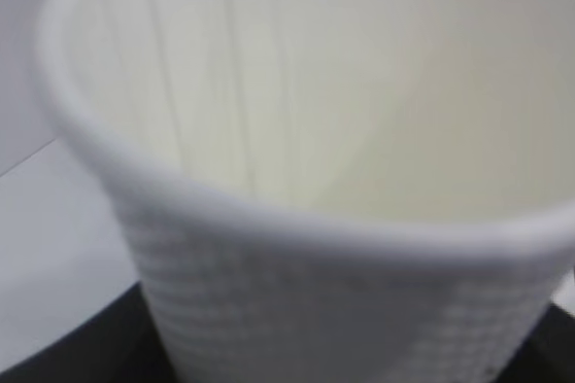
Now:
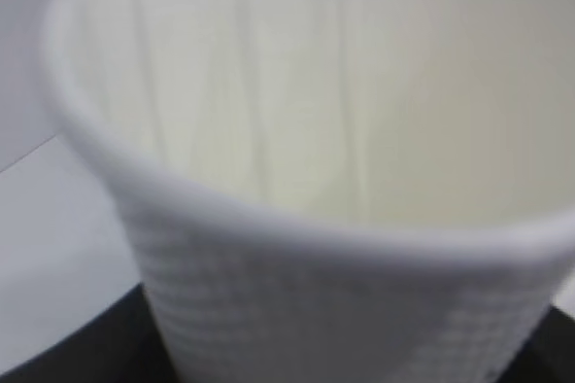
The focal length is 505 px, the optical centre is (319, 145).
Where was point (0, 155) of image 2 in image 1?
out of view
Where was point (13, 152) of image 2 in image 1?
[10, 158]
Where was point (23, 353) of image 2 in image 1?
[20, 360]
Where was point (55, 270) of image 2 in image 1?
[51, 276]
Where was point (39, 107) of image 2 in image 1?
[36, 113]
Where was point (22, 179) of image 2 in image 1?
[18, 185]
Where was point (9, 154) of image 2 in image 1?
[6, 160]
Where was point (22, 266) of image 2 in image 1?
[18, 272]
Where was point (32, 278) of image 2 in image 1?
[29, 284]
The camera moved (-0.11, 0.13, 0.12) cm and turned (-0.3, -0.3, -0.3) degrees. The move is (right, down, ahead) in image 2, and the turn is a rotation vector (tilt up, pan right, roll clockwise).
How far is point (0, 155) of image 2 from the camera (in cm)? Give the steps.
In image 1: out of view, so can't triangulate
Depth: about 55.9 cm
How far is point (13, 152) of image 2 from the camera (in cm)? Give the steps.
In image 1: (10, 158)
Lens distortion: small
With the camera's turn undone = (10, 158) rotated by (0.3, 0.3, 0.3) degrees = (14, 154)
Parallax in y = 154 - 152 = 2 px, too small to triangulate
Depth: about 57.1 cm
